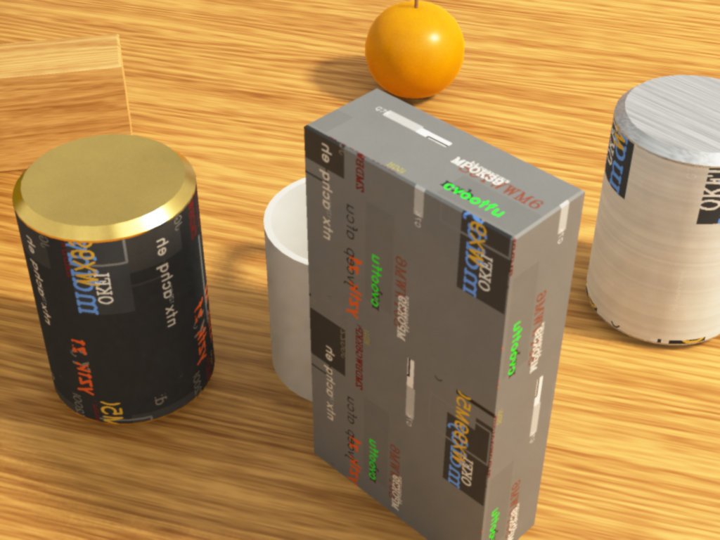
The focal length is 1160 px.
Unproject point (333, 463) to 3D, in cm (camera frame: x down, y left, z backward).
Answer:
(8.2, 1.1, -49.3)

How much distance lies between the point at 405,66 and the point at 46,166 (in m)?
0.283

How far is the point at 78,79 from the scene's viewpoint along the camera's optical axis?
641mm

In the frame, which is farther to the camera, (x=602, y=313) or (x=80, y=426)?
(x=602, y=313)

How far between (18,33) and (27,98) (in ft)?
0.594

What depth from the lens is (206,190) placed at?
656 mm

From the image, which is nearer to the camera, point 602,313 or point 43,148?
point 602,313

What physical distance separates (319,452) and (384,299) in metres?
0.114

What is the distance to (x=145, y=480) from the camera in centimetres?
49.0

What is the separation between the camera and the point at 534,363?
15.72 inches

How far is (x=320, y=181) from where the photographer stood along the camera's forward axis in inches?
15.94

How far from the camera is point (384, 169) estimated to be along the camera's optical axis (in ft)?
1.236

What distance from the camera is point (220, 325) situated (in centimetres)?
56.6

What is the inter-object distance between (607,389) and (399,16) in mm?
283

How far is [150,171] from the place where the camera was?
18.68 inches

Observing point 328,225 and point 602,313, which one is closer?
point 328,225

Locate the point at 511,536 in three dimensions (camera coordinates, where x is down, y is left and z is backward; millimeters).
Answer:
(105, -60, -458)
